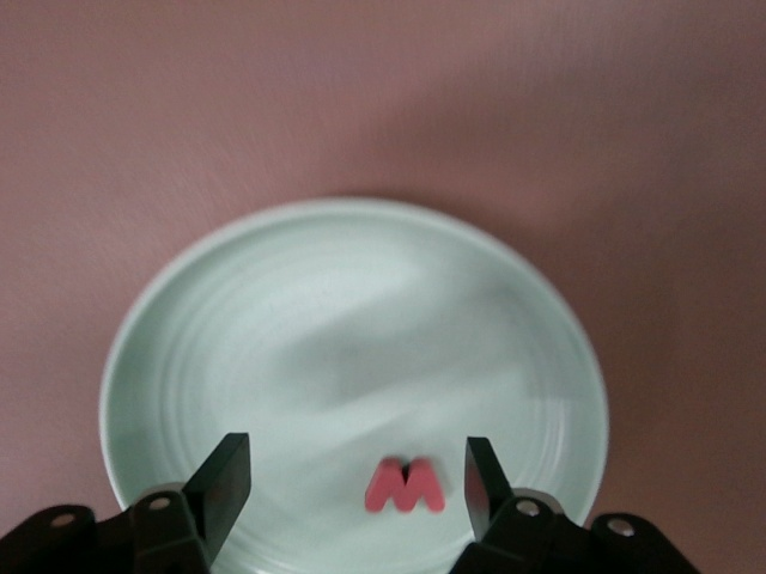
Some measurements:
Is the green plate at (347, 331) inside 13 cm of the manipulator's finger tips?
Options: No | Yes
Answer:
Yes
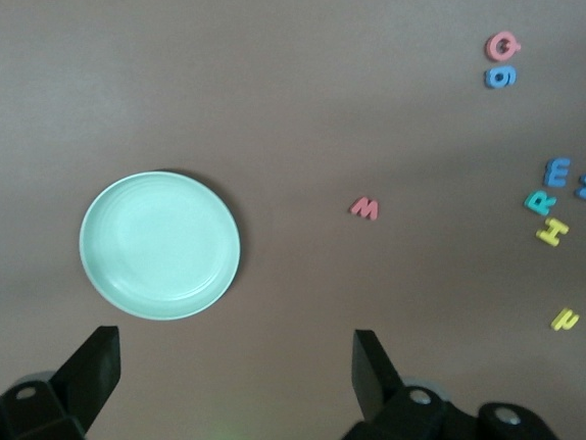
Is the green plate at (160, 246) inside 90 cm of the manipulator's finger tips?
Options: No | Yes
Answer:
Yes
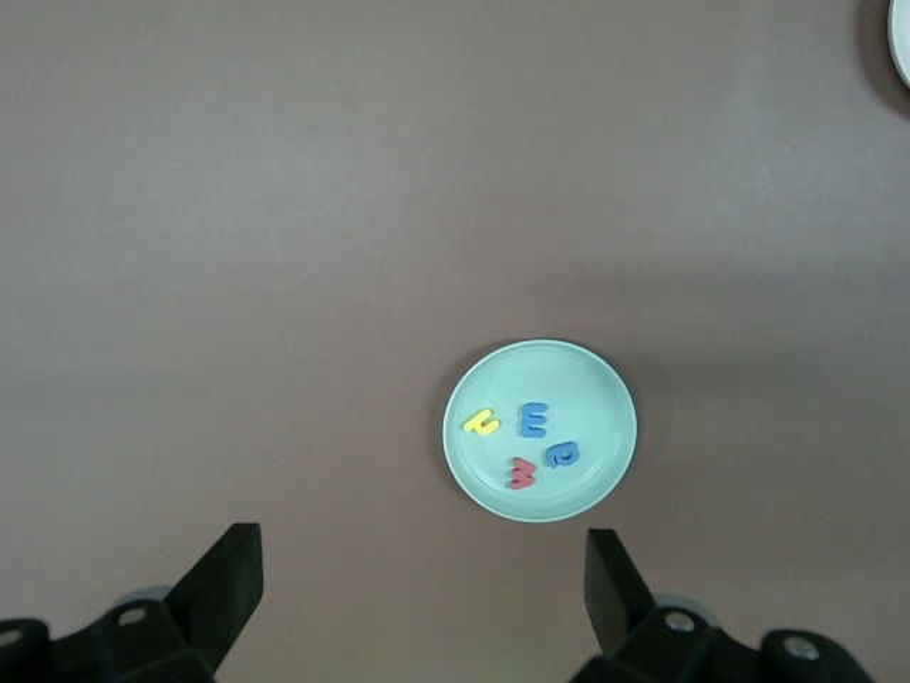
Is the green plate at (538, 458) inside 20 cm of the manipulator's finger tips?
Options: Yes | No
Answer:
No
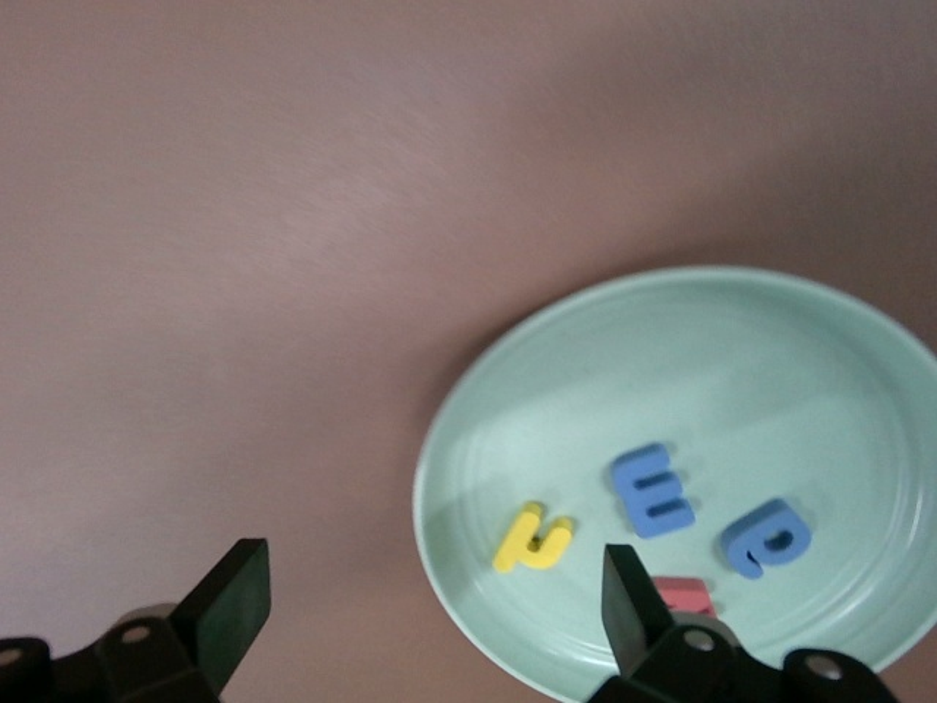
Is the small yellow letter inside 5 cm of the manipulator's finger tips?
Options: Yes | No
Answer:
No
